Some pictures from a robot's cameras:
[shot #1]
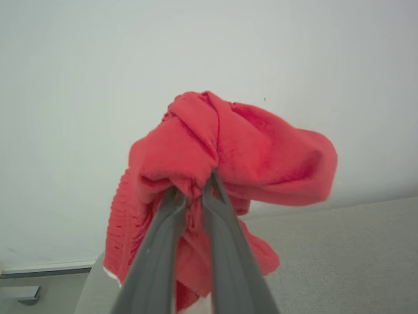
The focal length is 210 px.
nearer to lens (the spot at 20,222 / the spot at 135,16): The spot at 135,16
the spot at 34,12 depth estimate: 33.7 cm
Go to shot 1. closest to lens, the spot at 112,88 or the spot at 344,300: The spot at 344,300
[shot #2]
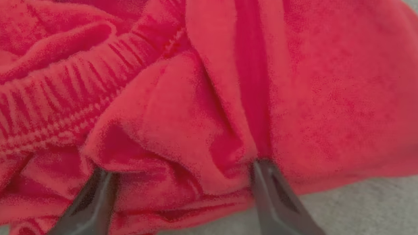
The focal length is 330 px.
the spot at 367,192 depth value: 11.4 cm
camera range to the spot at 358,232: 10.6 cm
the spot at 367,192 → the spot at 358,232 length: 1.5 cm
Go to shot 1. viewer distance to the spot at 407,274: 37.5 cm
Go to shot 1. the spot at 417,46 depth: 47.6 cm
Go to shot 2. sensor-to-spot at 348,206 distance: 11.1 cm
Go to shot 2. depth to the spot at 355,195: 11.3 cm
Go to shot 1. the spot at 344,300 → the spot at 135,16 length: 60.3 cm
